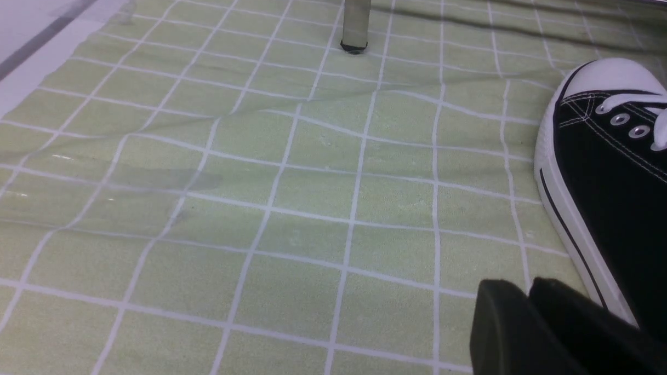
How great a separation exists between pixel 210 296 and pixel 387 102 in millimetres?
211

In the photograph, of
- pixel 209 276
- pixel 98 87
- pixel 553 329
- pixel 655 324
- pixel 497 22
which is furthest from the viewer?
pixel 497 22

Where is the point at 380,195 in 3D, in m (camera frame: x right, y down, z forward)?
(0.029, 0.005, 0.308)

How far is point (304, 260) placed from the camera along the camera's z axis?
0.266 m

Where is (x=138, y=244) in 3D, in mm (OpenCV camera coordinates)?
(-104, 31, 266)

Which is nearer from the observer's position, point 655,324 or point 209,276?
point 655,324

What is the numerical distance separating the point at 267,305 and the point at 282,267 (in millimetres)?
24

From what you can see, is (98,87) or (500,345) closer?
(500,345)

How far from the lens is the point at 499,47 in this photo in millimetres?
470

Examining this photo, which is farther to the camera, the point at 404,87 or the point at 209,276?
the point at 404,87

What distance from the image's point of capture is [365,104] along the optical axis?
38.0cm

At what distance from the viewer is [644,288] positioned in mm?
226

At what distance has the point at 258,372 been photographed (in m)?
0.220

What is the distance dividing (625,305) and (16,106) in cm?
39.1

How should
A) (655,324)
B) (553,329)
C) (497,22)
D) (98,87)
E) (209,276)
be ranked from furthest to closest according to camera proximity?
(497,22), (98,87), (209,276), (655,324), (553,329)

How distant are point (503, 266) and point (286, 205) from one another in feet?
0.423

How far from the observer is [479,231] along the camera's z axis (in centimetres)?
29.3

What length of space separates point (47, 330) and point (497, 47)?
424 millimetres

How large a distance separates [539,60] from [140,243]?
380 mm

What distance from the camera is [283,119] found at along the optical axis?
1.171 feet

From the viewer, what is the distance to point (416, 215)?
0.298m

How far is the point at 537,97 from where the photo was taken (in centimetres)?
40.5

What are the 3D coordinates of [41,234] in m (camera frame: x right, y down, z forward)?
(-0.156, 0.025, 0.265)
